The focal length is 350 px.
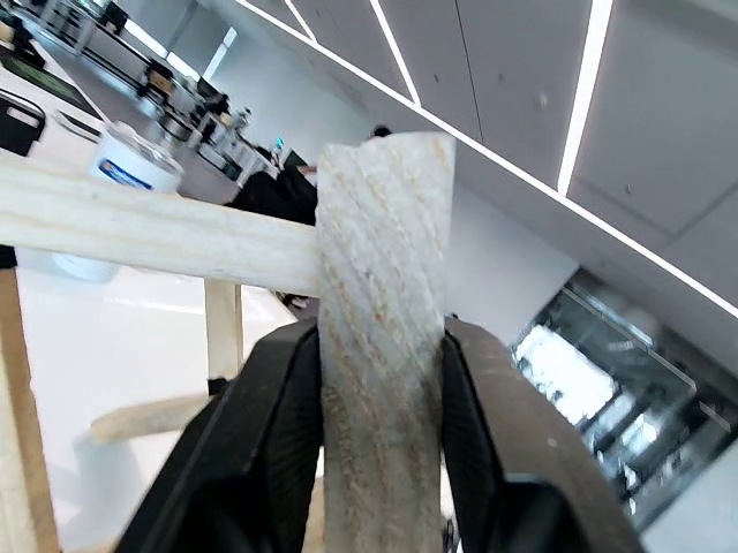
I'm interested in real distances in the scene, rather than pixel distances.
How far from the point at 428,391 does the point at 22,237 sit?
10.2 cm

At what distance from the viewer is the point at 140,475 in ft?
0.90

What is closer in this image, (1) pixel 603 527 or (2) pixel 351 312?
(1) pixel 603 527

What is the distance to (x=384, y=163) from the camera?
3.03 inches

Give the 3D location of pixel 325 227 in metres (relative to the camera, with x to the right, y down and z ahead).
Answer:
(-0.011, -0.016, 0.077)

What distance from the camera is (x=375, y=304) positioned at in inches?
3.01

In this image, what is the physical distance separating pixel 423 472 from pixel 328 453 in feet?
0.07

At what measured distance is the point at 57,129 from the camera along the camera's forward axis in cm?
74.1

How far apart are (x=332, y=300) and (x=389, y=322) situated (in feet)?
0.04

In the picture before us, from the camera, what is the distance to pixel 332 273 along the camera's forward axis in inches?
3.04

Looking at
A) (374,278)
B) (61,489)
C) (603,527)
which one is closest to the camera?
(603,527)

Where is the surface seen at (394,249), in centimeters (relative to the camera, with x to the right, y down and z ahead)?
(0.4, -1.2, 7.7)

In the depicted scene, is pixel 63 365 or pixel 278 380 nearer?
pixel 278 380

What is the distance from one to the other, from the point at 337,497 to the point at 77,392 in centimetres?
32.9

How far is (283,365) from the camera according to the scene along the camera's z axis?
0.216ft

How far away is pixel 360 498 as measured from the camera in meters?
0.08

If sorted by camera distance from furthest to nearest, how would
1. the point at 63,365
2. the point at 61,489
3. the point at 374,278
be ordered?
the point at 63,365 → the point at 61,489 → the point at 374,278

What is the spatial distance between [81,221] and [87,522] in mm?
248

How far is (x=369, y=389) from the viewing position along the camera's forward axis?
0.253 ft

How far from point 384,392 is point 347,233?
36 millimetres

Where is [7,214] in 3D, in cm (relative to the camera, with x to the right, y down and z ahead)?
(-8.7, -2.1, 8.1)

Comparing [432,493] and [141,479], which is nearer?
[432,493]

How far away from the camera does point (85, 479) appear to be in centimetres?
24.6
